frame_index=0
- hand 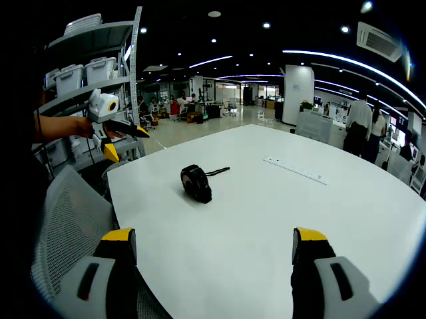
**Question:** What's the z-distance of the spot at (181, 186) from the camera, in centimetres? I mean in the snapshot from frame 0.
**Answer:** Approximately 43.6 centimetres.

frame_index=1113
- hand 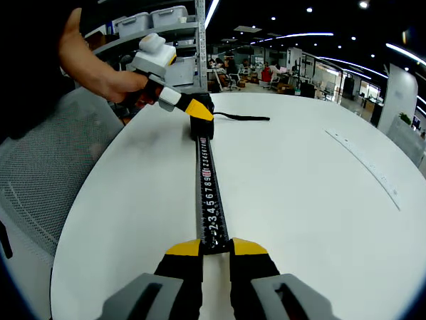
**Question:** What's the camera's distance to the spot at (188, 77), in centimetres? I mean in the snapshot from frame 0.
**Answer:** It's roughly 581.7 centimetres from the lens.

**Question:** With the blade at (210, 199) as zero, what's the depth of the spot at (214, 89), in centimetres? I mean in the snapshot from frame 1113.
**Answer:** 373.9 centimetres.

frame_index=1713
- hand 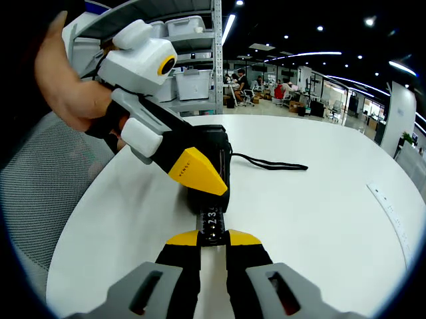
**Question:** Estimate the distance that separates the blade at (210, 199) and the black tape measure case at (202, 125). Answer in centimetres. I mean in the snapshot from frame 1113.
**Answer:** Somewhere around 16.3 centimetres.

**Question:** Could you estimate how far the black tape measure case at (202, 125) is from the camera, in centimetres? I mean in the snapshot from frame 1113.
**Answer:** About 27.6 centimetres.

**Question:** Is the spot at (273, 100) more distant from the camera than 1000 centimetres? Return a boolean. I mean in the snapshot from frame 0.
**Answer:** False

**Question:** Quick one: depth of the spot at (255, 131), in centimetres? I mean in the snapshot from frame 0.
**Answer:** Depth: 100.1 centimetres.

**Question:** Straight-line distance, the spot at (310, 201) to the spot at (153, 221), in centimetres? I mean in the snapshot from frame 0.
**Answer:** About 44.1 centimetres, straight-line.

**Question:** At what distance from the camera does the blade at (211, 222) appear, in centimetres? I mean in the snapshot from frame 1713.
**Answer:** 12.4 centimetres, roughly.

